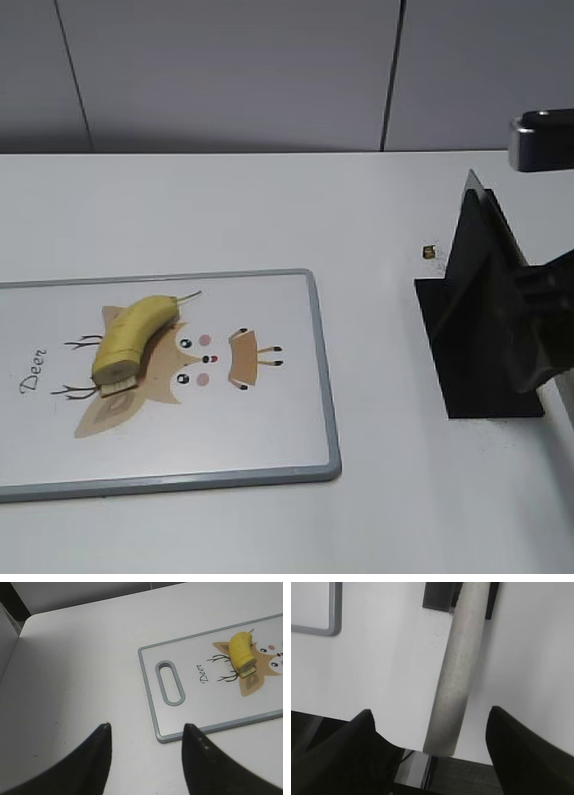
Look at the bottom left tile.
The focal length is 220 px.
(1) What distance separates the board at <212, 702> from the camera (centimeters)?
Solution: 36.6 centimeters
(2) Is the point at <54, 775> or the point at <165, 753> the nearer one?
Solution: The point at <54, 775>
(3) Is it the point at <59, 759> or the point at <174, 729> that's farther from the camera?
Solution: The point at <174, 729>
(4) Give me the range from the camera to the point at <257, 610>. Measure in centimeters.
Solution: 49.9 centimeters
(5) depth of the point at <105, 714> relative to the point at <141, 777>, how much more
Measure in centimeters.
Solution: 7.6 centimeters
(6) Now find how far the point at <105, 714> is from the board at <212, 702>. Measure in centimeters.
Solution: 18.8 centimeters
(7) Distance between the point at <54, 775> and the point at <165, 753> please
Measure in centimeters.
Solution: 27.7 centimeters
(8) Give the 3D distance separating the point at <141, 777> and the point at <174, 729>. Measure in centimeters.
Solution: 8.7 centimeters
